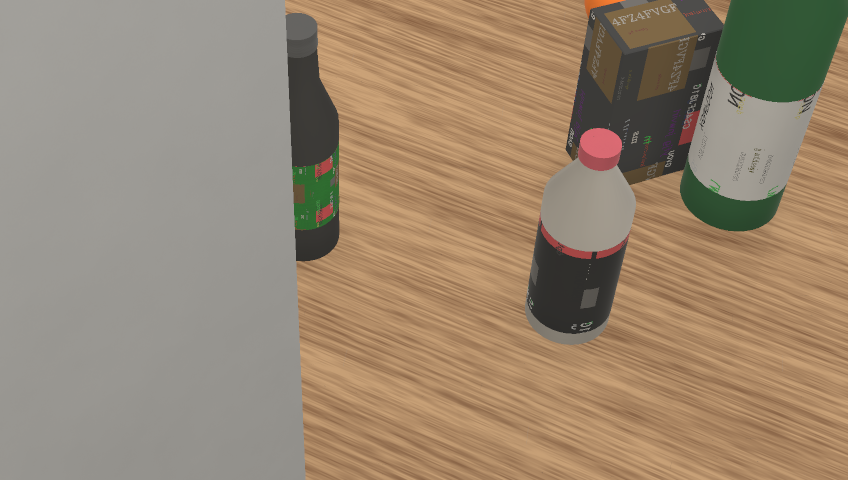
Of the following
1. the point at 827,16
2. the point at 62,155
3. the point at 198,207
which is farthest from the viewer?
the point at 827,16

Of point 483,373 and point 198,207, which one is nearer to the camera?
point 198,207

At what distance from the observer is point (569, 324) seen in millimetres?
1073

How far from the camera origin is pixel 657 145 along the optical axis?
46.52 inches

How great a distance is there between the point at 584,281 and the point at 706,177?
0.620ft

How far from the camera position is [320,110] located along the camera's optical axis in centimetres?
102.6

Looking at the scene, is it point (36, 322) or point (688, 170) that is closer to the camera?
point (36, 322)

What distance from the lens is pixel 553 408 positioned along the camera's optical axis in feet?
3.455

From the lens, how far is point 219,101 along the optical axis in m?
0.614

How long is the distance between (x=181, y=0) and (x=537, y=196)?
67.4cm

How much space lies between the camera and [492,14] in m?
1.354

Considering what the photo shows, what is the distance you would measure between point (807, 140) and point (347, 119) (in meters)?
0.427

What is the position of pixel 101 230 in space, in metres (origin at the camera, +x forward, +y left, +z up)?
(0.604, 0.144, 0.004)

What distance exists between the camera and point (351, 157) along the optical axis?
3.995 ft

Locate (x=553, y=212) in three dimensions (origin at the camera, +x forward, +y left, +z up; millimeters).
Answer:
(998, -95, 20)

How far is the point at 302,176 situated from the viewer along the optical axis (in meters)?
1.058

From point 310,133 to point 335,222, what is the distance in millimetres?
119
